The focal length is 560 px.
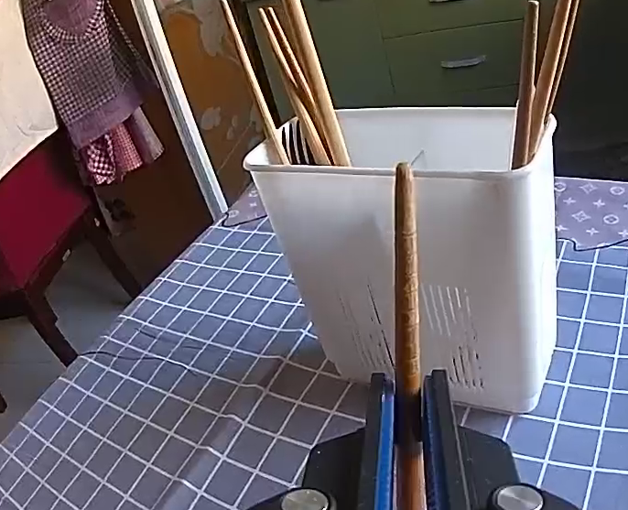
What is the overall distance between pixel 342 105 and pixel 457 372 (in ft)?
5.471

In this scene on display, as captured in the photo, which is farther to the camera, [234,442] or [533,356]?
[234,442]

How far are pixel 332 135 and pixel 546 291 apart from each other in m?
0.138

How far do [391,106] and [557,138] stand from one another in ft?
1.920

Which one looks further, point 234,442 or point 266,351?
point 266,351

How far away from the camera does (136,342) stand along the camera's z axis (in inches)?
18.05

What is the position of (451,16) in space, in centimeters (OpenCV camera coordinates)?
(40.7, -74.2, 159.6)

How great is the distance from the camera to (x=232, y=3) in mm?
1677

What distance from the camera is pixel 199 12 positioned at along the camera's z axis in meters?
1.457

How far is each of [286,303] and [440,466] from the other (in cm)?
36.0

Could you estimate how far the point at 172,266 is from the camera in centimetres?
54.1

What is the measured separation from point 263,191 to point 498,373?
151 mm

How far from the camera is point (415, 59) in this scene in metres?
1.711

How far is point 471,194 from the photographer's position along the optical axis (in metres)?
0.213

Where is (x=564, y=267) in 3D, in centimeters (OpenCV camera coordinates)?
(17.9, 0.9, 37.7)

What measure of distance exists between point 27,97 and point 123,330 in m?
0.982

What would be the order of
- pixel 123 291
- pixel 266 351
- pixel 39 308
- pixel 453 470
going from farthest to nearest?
1. pixel 123 291
2. pixel 39 308
3. pixel 266 351
4. pixel 453 470

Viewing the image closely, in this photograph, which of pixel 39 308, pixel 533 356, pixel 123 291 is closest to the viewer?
pixel 533 356

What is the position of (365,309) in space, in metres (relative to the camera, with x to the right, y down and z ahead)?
(0.027, 0.029, 0.298)

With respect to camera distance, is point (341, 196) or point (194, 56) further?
point (194, 56)

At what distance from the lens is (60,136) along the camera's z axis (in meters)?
1.452

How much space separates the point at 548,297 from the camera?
262 millimetres

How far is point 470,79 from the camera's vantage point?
1.716 metres
